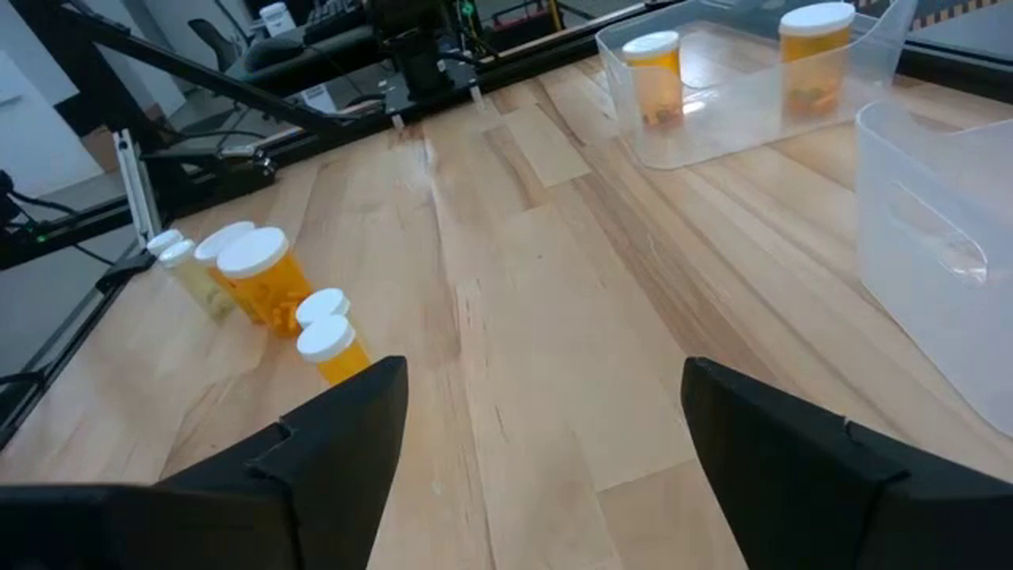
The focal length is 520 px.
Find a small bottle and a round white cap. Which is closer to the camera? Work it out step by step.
Small bottle: pixel (178, 260), depth ≈ 38.8 cm
Round white cap: pixel (258, 247), depth ≈ 33.0 cm
Comparison: 33.0 < 38.8
Answer: round white cap
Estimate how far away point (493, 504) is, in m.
0.22
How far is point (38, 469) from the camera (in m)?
0.33
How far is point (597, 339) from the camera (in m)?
0.27
